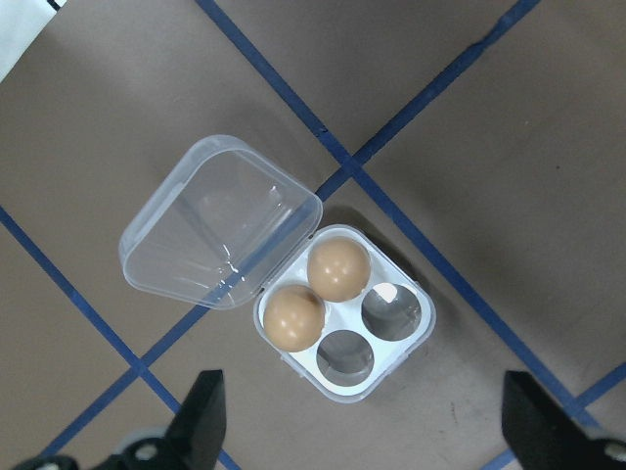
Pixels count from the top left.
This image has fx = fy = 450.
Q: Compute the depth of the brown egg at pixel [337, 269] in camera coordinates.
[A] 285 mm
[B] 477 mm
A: A
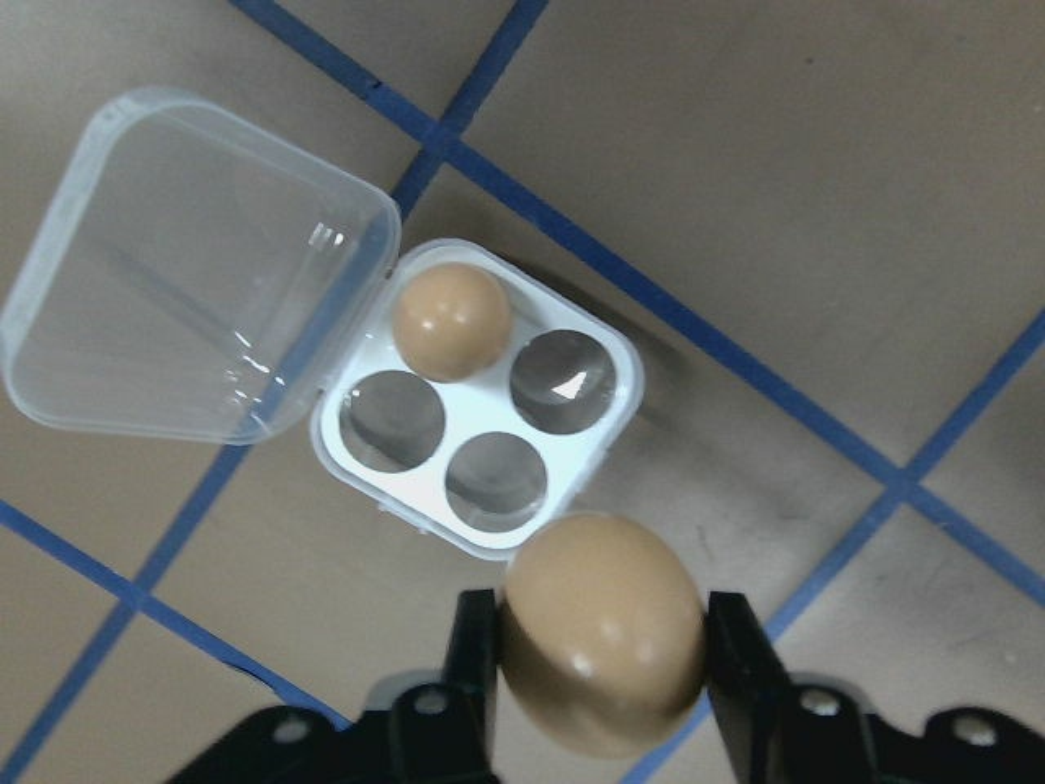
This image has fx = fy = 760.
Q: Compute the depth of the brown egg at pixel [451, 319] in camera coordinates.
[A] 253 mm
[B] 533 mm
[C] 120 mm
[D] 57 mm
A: A
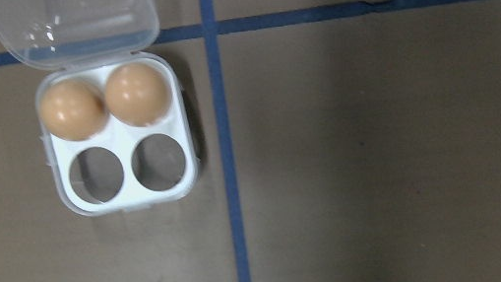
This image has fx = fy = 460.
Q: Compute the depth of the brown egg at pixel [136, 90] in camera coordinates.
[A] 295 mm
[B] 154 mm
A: A
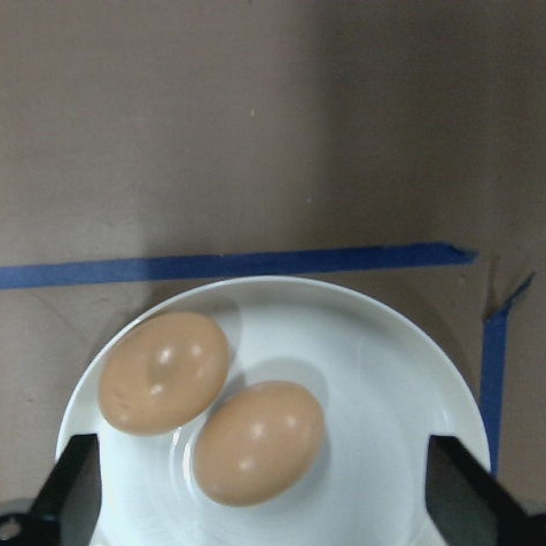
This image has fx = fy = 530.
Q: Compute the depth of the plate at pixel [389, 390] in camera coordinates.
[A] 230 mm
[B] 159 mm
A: A
